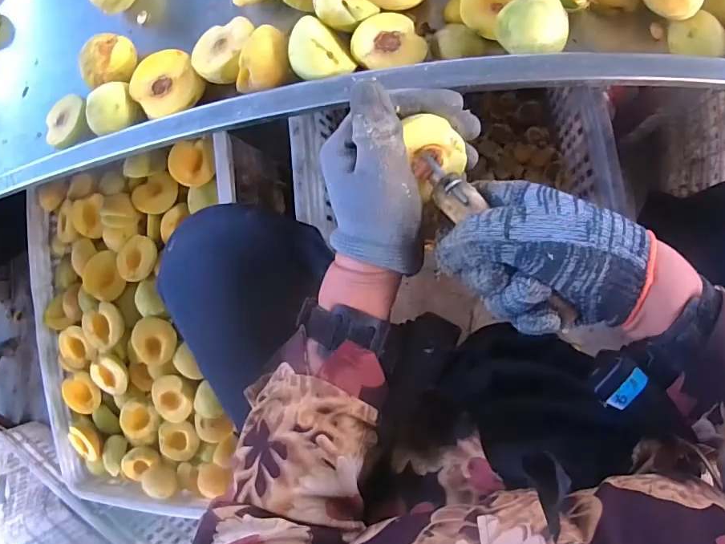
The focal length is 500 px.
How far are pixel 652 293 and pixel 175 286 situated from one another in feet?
1.107

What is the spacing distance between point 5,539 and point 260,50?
1.058m

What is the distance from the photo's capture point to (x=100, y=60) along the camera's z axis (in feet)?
1.299

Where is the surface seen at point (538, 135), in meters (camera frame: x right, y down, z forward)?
(0.257, -0.199, 0.668)

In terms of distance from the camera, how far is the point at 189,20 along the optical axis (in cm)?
44.2

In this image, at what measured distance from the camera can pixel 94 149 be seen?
408 millimetres

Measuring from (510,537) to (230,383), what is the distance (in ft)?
0.778

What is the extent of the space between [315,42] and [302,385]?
0.820 ft

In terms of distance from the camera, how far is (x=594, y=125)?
491 millimetres

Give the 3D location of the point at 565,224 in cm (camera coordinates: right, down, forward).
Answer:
(10.8, -2.6, 24.6)

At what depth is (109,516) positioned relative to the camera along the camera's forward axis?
646 millimetres

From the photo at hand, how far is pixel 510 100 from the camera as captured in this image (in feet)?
2.310

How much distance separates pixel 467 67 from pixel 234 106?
183 mm

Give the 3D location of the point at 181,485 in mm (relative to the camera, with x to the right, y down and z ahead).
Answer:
(-248, 295, 606)

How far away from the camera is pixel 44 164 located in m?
0.417

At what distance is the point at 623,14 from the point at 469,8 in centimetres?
15.5

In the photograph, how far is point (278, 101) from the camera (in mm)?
366

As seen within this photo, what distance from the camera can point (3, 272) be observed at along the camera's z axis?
0.926 metres

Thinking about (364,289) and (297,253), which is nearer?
(364,289)
